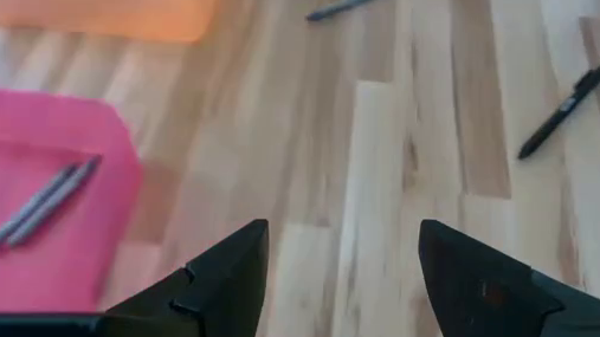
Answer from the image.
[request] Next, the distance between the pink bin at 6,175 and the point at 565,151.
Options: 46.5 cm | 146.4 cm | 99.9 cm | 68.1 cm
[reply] 46.5 cm
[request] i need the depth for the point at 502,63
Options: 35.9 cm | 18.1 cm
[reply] 35.9 cm
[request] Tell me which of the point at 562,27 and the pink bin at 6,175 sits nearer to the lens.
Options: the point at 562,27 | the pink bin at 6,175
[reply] the pink bin at 6,175
